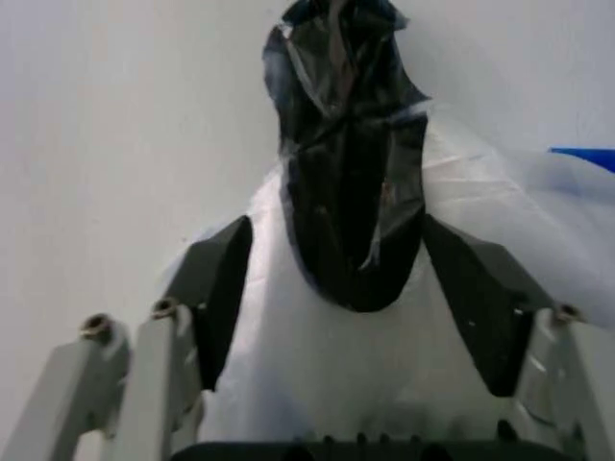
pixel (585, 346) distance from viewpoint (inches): 2.8
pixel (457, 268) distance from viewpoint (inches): 4.4
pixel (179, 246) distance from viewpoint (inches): 7.3
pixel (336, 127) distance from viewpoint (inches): 5.2
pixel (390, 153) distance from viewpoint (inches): 5.2
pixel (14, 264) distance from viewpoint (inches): 10.0
